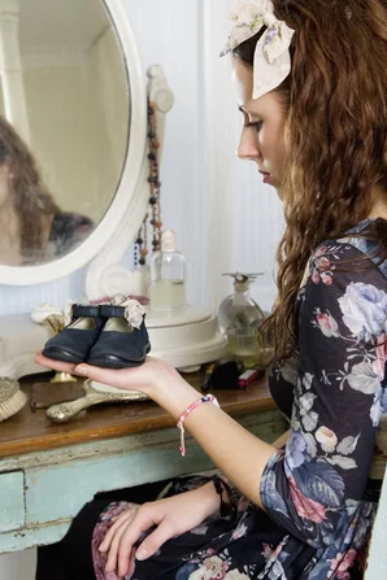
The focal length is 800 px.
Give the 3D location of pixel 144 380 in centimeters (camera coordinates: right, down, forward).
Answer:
(-7, 13, 111)

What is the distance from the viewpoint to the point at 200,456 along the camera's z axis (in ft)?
4.69

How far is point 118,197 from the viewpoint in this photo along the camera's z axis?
1723 mm

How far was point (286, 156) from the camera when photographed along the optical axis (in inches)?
43.3

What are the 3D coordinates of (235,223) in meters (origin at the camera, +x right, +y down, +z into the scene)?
(0.11, -0.17, 2.05)

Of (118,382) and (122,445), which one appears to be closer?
(118,382)

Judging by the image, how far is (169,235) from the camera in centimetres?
163

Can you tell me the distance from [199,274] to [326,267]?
1.08 meters

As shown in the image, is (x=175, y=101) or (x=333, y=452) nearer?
(x=333, y=452)

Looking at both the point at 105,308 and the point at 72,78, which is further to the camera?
the point at 72,78

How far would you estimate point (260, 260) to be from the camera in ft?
6.91

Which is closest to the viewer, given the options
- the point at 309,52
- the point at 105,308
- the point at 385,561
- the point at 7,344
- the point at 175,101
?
the point at 385,561

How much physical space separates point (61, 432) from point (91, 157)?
2.20 ft

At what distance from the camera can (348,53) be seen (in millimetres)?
1038

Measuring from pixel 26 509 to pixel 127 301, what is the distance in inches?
14.4

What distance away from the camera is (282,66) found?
1056 mm

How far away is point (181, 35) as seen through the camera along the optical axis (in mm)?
1894

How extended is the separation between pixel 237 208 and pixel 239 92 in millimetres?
905

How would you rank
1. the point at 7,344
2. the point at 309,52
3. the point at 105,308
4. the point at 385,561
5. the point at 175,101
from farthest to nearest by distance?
the point at 175,101, the point at 7,344, the point at 105,308, the point at 309,52, the point at 385,561

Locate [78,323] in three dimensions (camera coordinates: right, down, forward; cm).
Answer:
(-18, 5, 128)

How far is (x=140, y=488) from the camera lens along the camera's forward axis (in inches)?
59.9

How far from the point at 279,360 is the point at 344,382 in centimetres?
28

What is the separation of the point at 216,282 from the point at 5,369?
0.72 m
